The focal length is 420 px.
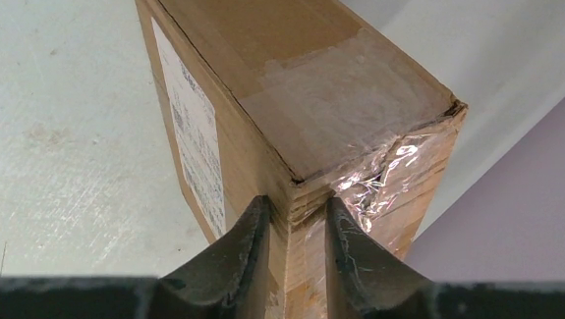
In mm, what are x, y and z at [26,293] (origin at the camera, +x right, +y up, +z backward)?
(-21, -11, -36)

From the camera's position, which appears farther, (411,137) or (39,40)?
(39,40)

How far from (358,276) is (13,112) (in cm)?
23.3

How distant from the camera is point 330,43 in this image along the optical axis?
16.6cm

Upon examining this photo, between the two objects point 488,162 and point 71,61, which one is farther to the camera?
point 488,162

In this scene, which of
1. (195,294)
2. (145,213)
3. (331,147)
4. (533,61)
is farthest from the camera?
(533,61)

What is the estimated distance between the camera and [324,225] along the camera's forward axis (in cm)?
14.7

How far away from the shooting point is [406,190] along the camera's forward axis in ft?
0.537

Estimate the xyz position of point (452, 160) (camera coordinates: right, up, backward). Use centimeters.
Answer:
(26.4, -0.2, -64.1)

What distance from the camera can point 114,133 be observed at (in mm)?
284

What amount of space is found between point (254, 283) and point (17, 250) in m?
0.280

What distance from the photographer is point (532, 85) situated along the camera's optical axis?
61.0cm

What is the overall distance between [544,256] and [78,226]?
752 millimetres

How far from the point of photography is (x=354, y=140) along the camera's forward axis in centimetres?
13.5

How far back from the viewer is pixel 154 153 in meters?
0.314

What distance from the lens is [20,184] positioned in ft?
0.896

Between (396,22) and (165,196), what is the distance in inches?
9.57

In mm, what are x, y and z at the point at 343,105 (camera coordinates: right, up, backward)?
(21, 19, -144)

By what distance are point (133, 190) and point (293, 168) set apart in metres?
0.234

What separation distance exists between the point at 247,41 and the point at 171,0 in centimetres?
4.9

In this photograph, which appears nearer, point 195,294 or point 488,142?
point 195,294

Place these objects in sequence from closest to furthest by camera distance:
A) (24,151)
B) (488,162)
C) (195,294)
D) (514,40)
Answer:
1. (195,294)
2. (24,151)
3. (514,40)
4. (488,162)

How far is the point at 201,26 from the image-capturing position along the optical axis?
0.574ft
